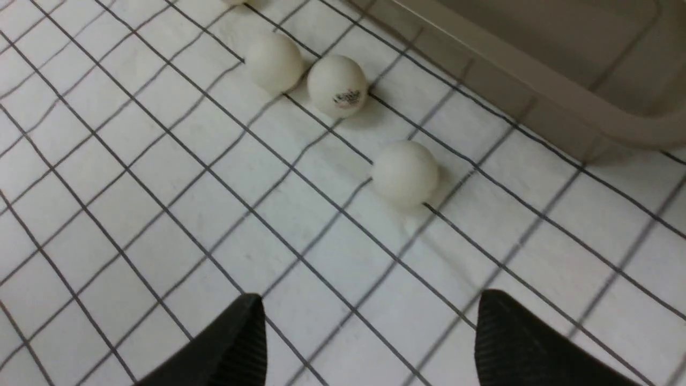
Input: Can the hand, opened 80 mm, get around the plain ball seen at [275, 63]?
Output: yes
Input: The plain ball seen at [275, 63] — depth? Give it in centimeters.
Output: 33.5
